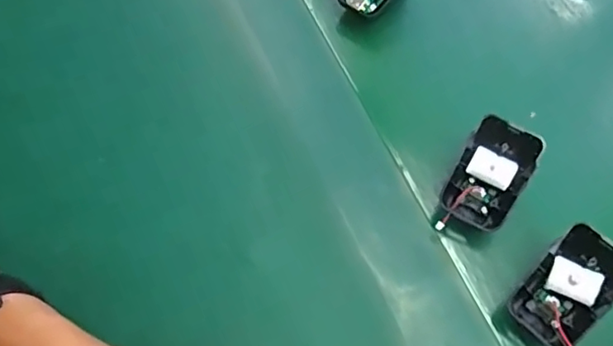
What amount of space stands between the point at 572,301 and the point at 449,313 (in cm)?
7.2

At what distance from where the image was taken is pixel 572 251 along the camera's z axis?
0.33 metres

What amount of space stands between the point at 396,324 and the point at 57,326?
183 millimetres

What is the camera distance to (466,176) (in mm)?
374

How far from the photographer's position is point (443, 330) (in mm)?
333

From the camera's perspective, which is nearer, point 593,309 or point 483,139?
point 593,309

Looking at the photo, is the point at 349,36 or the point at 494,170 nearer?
the point at 494,170

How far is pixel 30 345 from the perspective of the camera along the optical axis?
0.25 metres

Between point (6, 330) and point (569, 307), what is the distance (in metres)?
0.31

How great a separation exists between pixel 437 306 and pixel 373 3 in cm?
23.2

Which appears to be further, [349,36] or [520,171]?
[349,36]

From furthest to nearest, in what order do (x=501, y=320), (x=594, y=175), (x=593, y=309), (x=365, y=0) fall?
(x=594, y=175) → (x=365, y=0) → (x=501, y=320) → (x=593, y=309)

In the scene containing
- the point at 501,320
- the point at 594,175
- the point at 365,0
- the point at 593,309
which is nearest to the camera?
the point at 593,309

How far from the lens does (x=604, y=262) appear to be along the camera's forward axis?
0.33 meters

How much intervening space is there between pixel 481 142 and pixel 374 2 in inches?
5.67

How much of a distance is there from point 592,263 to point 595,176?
403mm

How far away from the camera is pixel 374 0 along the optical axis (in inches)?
17.15

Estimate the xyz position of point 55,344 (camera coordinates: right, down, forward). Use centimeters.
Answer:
(-11.2, 7.7, 25.4)

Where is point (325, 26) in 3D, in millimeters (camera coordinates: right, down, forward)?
(15, -119, 464)

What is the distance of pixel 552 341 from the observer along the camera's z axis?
0.33 meters

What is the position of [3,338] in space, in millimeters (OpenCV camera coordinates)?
(-138, 75, 259)

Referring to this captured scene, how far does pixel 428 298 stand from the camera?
0.34 metres

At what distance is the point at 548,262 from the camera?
33.7 centimetres
